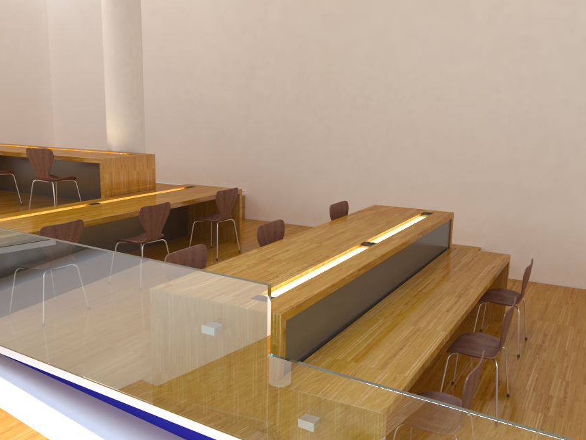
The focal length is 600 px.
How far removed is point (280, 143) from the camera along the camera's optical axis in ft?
25.7

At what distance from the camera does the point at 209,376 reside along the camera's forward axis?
2.86 meters

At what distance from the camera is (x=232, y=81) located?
26.3 ft

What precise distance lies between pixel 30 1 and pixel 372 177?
597 cm

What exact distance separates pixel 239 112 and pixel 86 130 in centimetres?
286

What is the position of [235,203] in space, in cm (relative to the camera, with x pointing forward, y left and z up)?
(674, 65, 19)

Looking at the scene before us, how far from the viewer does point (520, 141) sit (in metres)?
6.45

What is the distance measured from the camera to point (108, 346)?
127 inches

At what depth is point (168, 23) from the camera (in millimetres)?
8370

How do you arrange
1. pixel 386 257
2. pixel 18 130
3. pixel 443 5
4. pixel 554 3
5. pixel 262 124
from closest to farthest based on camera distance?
pixel 386 257 < pixel 554 3 < pixel 443 5 < pixel 262 124 < pixel 18 130

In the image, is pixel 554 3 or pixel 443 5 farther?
pixel 443 5

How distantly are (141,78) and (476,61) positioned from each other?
12.2 feet

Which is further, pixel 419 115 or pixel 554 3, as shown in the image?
pixel 419 115

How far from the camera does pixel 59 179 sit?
6.05 metres

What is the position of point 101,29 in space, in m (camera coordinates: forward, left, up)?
(8.96, 2.83, 2.82)

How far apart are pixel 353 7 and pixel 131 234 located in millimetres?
3639

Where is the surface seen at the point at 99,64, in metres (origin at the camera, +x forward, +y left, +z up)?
(9.10, 2.91, 2.33)

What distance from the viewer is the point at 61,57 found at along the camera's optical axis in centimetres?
944

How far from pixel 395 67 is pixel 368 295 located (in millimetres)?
3961

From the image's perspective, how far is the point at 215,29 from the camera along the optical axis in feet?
26.3

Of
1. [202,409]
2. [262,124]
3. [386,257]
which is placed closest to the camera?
[202,409]

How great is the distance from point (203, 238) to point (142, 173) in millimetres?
1071
